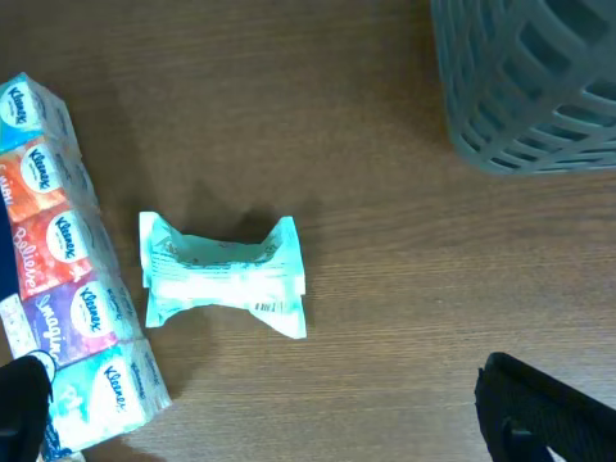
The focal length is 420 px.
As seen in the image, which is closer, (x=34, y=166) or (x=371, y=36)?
(x=34, y=166)

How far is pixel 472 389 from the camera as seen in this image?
29.5 cm

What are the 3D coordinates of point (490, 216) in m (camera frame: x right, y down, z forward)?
(0.132, -0.011, 0.313)

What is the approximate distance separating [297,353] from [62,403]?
0.159 m

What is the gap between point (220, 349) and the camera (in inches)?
12.15

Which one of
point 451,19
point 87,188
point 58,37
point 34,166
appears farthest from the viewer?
point 58,37

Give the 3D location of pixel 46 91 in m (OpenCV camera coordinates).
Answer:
(-0.211, -0.112, 0.318)

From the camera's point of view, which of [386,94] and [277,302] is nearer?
[277,302]

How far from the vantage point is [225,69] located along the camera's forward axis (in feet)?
1.132

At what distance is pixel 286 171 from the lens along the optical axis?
1.075 ft

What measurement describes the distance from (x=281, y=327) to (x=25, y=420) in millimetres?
219

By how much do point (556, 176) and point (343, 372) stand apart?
0.210m

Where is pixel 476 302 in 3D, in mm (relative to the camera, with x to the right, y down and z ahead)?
(119, 51, 304)

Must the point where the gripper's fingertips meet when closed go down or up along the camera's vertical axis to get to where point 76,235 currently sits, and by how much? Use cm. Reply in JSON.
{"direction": "up", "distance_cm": 3.1}

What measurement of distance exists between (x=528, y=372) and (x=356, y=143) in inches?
10.19

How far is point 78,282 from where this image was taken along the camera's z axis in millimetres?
268

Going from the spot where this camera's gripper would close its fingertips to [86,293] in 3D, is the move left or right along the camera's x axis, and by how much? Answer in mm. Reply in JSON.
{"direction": "left", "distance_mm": 139}

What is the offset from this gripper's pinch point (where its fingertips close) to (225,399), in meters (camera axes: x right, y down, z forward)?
(-0.053, 0.091, 0.208)

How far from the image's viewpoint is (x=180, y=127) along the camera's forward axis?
339mm

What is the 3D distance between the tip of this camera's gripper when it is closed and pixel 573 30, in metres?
0.146

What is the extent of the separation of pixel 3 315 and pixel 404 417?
0.934 feet

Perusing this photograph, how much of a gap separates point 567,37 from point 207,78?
272 mm

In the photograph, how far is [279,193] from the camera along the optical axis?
325mm

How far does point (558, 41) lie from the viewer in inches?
5.82

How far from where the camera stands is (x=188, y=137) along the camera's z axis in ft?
1.107

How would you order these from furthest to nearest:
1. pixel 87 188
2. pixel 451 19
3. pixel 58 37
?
pixel 58 37
pixel 87 188
pixel 451 19

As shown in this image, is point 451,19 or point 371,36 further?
point 371,36
